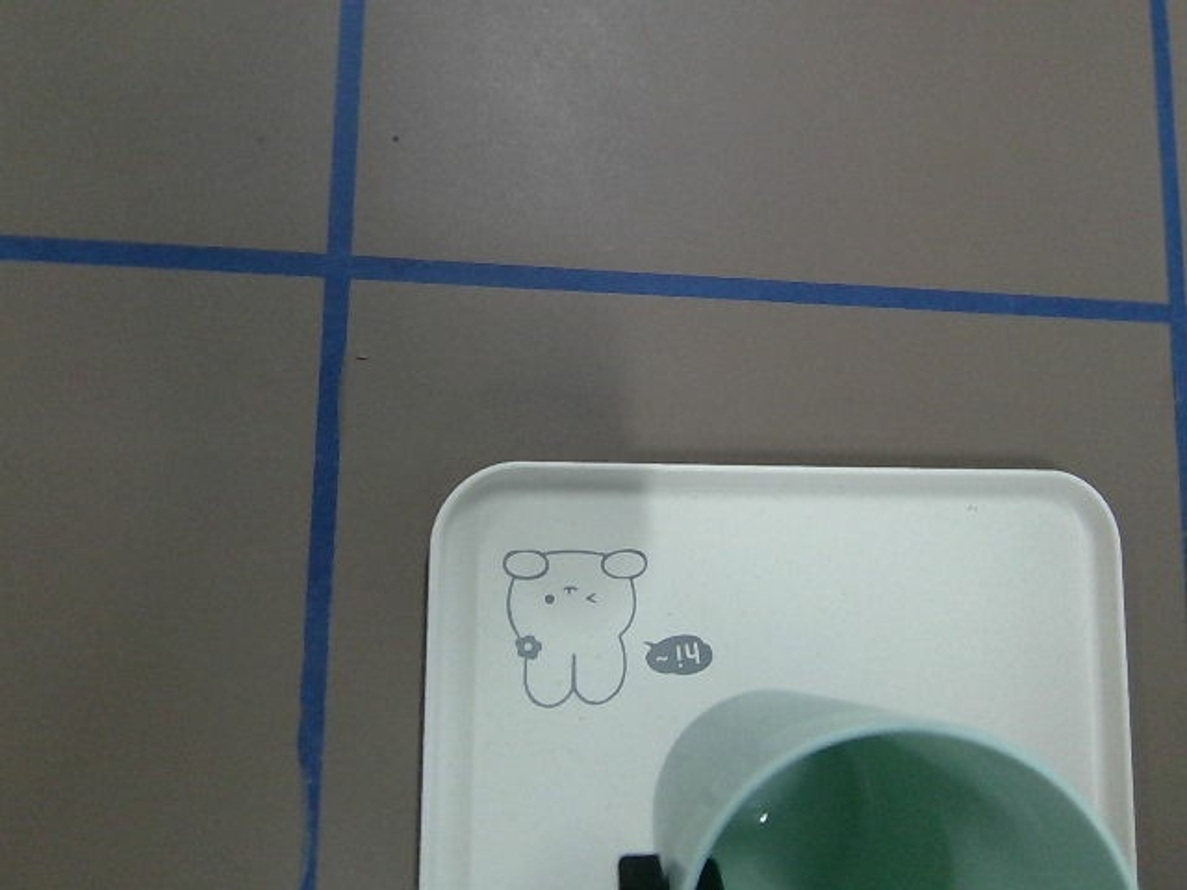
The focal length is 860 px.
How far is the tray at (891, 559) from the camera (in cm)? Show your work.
Physical span ~ 29.8 cm
Edge pixels: (427, 676), (1124, 676)
Span in pixels = 1124 - 427 = 697 px
Distance = focal length * physical span / span in pixels = 860 * 29.8 / 697 = 36.8 cm
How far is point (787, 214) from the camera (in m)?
0.374
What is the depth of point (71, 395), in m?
0.320
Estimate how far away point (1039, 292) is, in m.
0.389
